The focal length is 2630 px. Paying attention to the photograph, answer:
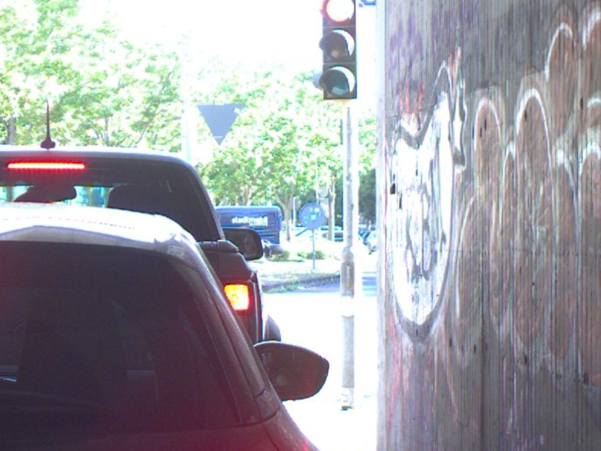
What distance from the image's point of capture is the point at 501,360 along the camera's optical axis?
12.1 meters

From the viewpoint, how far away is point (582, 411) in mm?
10083

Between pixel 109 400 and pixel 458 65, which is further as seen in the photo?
pixel 458 65

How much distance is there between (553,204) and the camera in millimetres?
10800

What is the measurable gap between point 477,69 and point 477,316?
119 centimetres

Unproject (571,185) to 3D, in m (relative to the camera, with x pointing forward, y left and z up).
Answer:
(10.39, -1.06, 0.16)

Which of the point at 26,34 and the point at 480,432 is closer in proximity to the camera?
the point at 480,432

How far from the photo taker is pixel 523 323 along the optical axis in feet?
37.8

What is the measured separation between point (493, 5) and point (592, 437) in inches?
117

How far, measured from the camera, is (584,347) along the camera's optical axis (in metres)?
10.2

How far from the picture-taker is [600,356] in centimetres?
977

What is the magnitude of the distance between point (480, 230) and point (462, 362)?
0.85 meters

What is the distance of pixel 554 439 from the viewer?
35.4 feet

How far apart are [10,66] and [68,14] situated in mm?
12834

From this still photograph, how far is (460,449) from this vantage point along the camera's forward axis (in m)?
13.3

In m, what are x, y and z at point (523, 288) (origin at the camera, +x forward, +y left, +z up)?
(11.56, -0.97, -0.27)

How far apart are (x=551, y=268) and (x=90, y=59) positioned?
68.5 metres

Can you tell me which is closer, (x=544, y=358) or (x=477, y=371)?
(x=544, y=358)

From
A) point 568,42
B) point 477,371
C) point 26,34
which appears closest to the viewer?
point 568,42

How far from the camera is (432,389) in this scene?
14445mm

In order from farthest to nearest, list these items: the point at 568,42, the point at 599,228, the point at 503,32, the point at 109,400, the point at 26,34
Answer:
the point at 26,34 → the point at 503,32 → the point at 568,42 → the point at 599,228 → the point at 109,400

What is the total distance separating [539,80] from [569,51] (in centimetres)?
63

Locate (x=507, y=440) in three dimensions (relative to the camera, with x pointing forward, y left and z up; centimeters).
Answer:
(1191, -93, -96)
